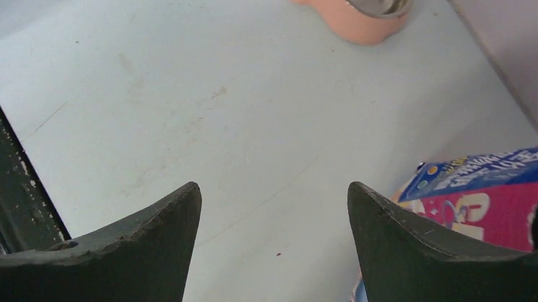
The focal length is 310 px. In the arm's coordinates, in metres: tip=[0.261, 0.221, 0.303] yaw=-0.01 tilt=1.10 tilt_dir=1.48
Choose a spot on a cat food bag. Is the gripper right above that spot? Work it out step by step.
Cat food bag: at (479, 193)
Where the gripper would land: (242, 206)
Offset right in the image ≈ 0.153 m
Offset up in the image ≈ 0.001 m
Image right, in the arm's axes = (cos(yaw), sin(yaw)) = (cos(-0.01), sin(-0.01)) = (1.000, -0.010)
Image up, in the arm's axes = (-sin(yaw), cos(yaw)) = (0.010, 1.000)
Move = offset right × image right + offset up × image up = 0.153 × (1.000, -0.010) + 0.001 × (0.010, 1.000) = (0.153, -0.001) m
New position = tip + move = (0.261, 0.221) + (0.153, -0.001) = (0.414, 0.220) m
Distance to move = √(0.153² + (-0.001)²) = 0.153 m
Lined up (within 0.02 m)? 0.153 ≥ 0.02, so no
